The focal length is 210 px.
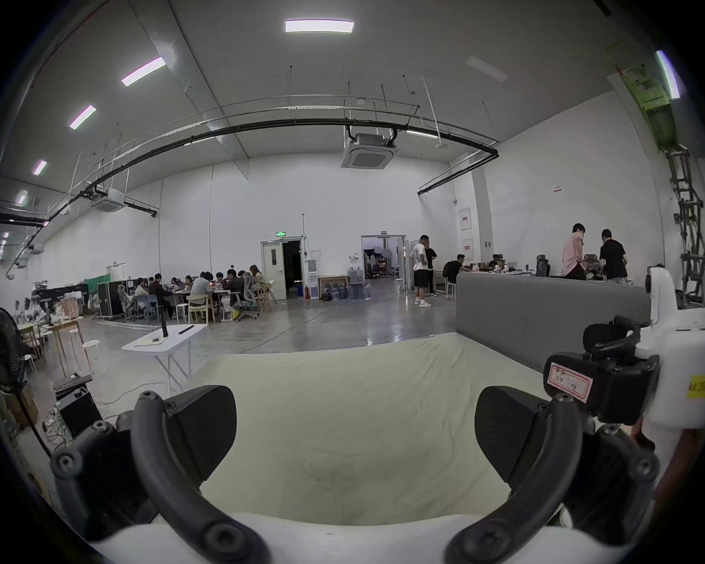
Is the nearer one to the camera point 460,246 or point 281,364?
point 281,364

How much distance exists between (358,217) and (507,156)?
6.04m

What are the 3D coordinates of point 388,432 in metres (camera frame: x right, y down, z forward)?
(0.135, 0.560, 0.655)

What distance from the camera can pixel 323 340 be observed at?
123.61 inches

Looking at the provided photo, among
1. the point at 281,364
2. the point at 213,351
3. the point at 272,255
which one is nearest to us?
the point at 281,364

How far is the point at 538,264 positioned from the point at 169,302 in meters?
10.30

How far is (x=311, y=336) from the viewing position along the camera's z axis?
3.33 metres

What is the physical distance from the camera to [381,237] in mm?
7474

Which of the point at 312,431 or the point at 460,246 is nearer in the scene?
the point at 312,431

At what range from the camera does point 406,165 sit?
7411mm

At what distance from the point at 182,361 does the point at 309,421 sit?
2575mm

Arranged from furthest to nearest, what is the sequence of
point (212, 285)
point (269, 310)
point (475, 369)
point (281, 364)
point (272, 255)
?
point (272, 255) → point (269, 310) → point (212, 285) → point (281, 364) → point (475, 369)

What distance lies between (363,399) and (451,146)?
8.37 metres

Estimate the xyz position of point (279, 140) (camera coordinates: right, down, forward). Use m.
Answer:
(-2.348, -4.556, 5.581)

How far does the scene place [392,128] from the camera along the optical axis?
3.23 m

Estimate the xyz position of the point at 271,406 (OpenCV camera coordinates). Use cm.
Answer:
(-37.2, 57.4, 82.5)

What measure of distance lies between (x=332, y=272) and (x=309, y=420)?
655.8 centimetres

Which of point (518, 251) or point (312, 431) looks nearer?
point (312, 431)

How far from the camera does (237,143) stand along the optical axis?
501.5 centimetres

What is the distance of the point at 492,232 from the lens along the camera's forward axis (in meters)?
6.88

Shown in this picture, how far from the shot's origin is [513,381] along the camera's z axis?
0.79 meters

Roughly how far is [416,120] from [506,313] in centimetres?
611.7

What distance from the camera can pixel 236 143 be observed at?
4977 mm
